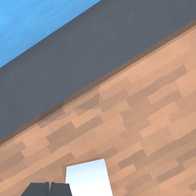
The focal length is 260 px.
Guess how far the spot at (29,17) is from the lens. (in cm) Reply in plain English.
40.8 cm, roughly.
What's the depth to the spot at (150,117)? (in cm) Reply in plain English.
23.5 cm, roughly.
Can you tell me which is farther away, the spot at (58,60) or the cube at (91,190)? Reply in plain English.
The spot at (58,60) sits farther back.
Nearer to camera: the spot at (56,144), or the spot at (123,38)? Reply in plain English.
The spot at (56,144) is the nearer one.
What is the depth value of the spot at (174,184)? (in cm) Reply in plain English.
Around 25.2 cm.
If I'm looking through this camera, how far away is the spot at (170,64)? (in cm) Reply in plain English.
The spot at (170,64) sits about 22.6 cm away.
